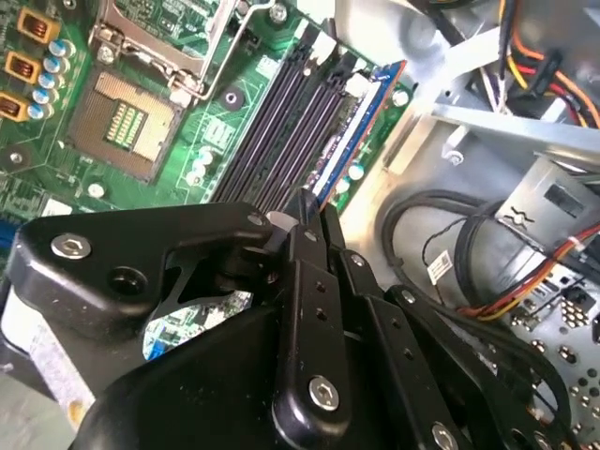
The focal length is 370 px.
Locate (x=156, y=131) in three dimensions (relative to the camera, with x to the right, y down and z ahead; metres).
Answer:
(-0.070, -0.045, 0.180)

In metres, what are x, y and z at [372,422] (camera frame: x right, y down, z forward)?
(0.014, 0.037, 0.070)

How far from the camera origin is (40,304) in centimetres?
6.4

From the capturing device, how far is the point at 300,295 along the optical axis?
85 mm

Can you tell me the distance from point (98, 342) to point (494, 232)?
0.250 m

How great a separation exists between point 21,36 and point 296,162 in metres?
0.131

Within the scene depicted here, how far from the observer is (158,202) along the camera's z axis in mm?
196

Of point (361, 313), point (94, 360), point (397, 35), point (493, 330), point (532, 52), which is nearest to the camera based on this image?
point (94, 360)

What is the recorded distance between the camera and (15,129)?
17.3 centimetres

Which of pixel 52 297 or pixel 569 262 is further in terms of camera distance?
pixel 569 262

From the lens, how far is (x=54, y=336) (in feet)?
0.203

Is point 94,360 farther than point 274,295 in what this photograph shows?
No

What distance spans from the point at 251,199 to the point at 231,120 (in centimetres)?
4.1

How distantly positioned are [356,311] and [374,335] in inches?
0.53

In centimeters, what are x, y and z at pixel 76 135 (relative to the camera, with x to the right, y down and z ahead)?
(-10.6, -4.2, 17.5)

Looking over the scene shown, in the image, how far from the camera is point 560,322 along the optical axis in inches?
9.05

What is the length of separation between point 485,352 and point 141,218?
21.2cm

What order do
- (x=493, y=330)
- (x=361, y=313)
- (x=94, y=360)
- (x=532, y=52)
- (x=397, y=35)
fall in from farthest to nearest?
(x=493, y=330) → (x=397, y=35) → (x=532, y=52) → (x=361, y=313) → (x=94, y=360)

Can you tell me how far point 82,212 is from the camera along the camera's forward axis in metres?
0.192

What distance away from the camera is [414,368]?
0.260ft

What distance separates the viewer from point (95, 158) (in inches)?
7.11

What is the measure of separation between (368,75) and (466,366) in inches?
5.11

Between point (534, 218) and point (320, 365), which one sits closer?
point (320, 365)
